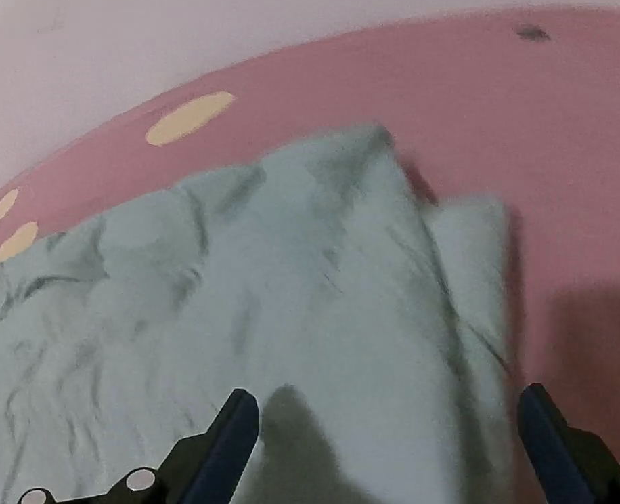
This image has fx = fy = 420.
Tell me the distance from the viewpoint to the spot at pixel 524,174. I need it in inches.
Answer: ~8.5 inches
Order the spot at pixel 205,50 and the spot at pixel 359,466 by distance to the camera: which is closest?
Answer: The spot at pixel 359,466
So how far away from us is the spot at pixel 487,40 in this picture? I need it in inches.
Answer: ~15.1 inches
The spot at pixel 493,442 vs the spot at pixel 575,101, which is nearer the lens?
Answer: The spot at pixel 493,442
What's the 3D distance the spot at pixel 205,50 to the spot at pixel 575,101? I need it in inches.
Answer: ~19.0 inches
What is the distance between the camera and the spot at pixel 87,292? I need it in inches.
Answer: ~8.7 inches
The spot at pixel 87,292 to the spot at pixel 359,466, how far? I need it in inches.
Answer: ~7.4 inches
